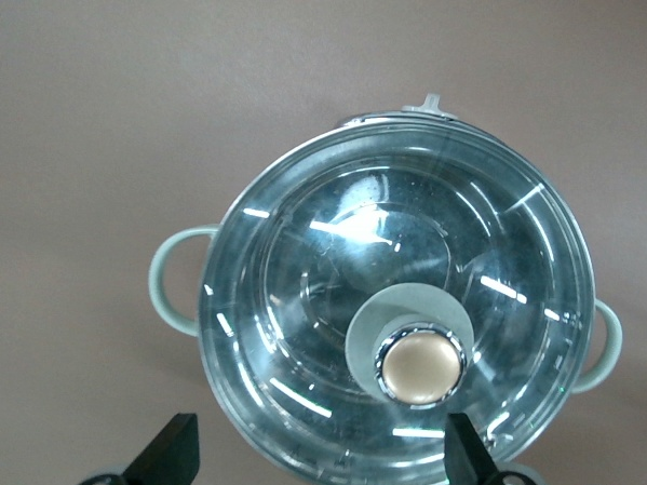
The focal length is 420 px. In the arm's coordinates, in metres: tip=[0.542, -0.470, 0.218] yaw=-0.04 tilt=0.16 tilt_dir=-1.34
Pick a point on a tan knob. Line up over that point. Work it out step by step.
Tan knob: pixel (421, 368)
Where the gripper would land: (326, 273)
Offset right in the image ≈ 0.046 m
Offset up in the image ≈ 0.006 m (measured in the arm's xy plane; from this camera angle, the point appears below the landing spot)
Image right, in the arm's axes = (cos(yaw), sin(yaw)) = (cos(-0.04), sin(-0.04)) = (0.999, -0.040)
Image up, in the arm's axes = (-sin(yaw), cos(yaw)) = (0.040, 0.999)
Move = offset right × image right + offset up × image up = 0.046 × (0.999, -0.040) + 0.006 × (0.040, 0.999) = (0.046, 0.004) m
Target = tip + move = (0.542, -0.470) + (0.046, 0.004) = (0.588, -0.466) m
Distance to move = √(0.046² + 0.004²) = 0.046 m
Already lined up (within 0.02 m)? 0.046 ≥ 0.02, so no
